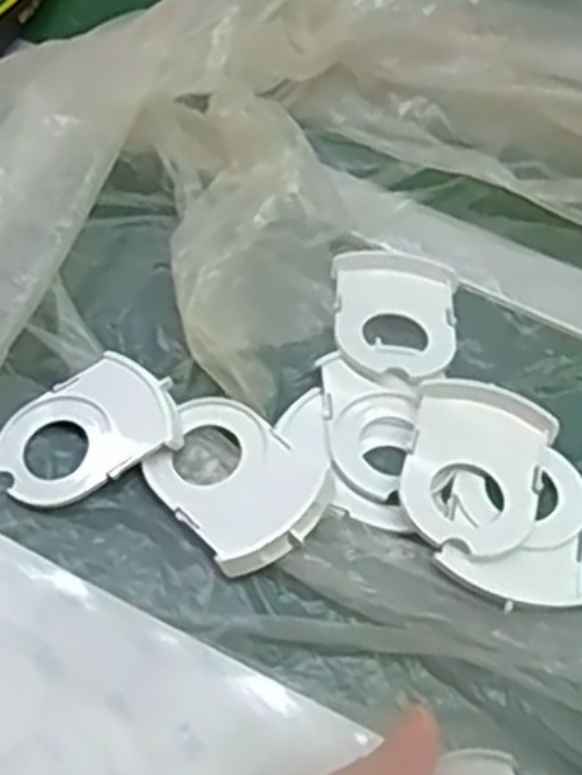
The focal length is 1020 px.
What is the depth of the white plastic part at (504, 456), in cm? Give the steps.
Edge pixels: (481, 382), (440, 546)
True size ~ 7.0 cm
Size in the image = sqrt((481 - 440)**2 + (546 - 382)**2) = 169 px
Depth = focal length * true size / size in the image = 1020 * 7.0 / 169 = 42.2 cm
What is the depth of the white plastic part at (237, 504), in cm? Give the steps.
Edge pixels: (142, 470), (331, 470)
True size ~ 7.8 cm
Size in the image = 331 - 142 = 189 px
Depth = focal length * true size / size in the image = 1020 * 7.8 / 189 = 42.1 cm
